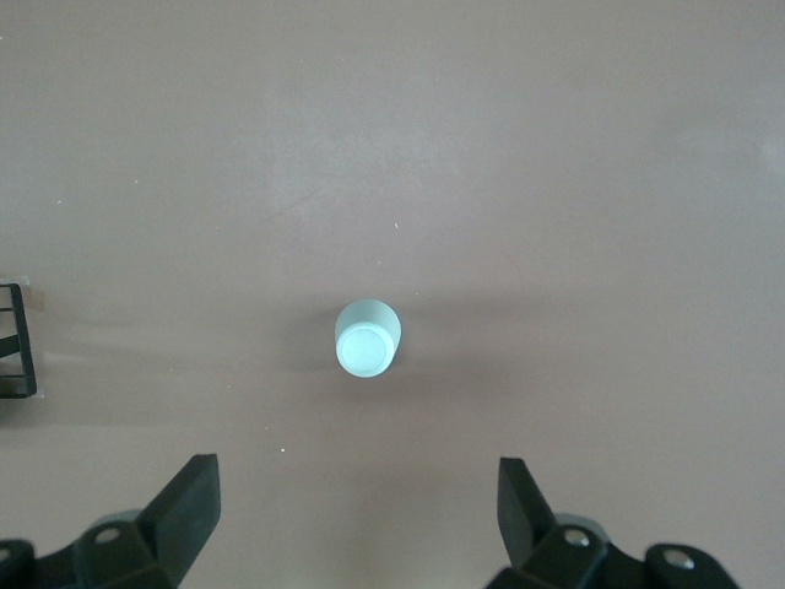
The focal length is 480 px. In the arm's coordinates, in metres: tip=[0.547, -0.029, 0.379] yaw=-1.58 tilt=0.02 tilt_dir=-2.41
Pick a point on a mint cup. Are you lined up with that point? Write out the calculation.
Mint cup: at (364, 339)
Going straight down, the gripper lands at: (378, 312)
Offset right in the picture ≈ -0.014 m
Offset up in the picture ≈ -0.019 m
Picture right, in the arm's axes = (cos(yaw), sin(yaw)) = (cos(-1.58), sin(-1.58)) = (-0.009, -1.000)
Picture up, in the arm's axes = (-sin(yaw), cos(yaw)) = (1.000, -0.009)
Move = offset right × picture right + offset up × picture up = -0.014 × (-0.009, -1.000) + (-0.019) × (1.000, -0.009) = (-0.019, 0.014) m
New position = tip + move = (0.547, -0.029) + (-0.019, 0.014) = (0.528, -0.015) m
Distance to move = √((-0.019)² + 0.014²) = 0.024 m
Lined up (within 0.02 m)? 0.024 ≥ 0.02, so no
